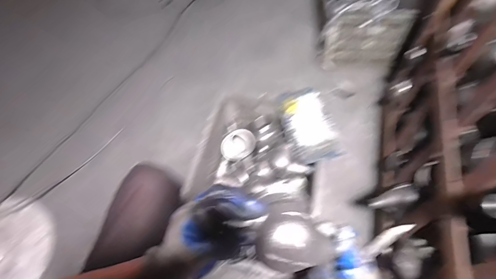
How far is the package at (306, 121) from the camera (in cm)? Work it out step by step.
Opposite edges: (297, 91), (320, 160)
Real size ≈ 20.6 cm
Size in pixels = √((320 - 297)² + (160 - 91)²) = 73 px
Focal length ≈ 290 px
Distance from the camera = focal length × real size / size in pixels = 290 × 20.6 / 73 = 81.8 cm
